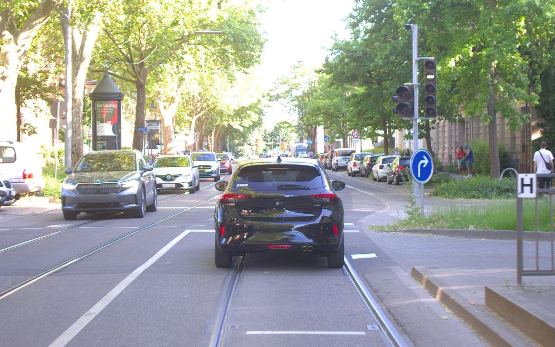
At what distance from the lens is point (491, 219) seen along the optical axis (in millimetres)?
18981

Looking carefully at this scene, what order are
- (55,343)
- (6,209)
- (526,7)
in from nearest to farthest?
(55,343) → (6,209) → (526,7)

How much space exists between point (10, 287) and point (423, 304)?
4.85 meters

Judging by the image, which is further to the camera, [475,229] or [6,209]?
[6,209]

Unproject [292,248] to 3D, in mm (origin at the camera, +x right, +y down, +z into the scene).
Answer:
(181, 911, 13065)

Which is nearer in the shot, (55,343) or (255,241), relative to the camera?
(55,343)

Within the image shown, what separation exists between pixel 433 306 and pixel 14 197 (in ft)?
64.6

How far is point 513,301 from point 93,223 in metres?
15.2

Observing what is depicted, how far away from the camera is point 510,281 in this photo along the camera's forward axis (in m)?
11.0

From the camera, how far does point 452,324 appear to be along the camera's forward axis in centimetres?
917

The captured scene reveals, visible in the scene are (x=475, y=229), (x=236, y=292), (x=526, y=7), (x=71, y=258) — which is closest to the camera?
(x=236, y=292)

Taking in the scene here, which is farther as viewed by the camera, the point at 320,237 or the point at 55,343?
the point at 320,237

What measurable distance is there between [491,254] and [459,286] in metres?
4.40

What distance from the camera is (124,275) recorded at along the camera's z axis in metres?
13.1

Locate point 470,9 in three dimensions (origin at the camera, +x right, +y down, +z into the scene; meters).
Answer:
(6.62, -5.58, 36.67)

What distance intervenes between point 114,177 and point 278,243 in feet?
39.4

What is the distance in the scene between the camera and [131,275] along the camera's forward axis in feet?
42.8

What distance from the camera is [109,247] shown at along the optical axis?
57.4 ft

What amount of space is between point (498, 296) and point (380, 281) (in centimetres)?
344

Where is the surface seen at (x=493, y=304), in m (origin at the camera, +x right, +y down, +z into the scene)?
(1.95, 1.17, 9.66)

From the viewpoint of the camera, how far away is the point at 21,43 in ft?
114

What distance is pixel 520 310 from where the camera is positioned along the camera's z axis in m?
8.27

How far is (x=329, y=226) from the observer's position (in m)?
13.3
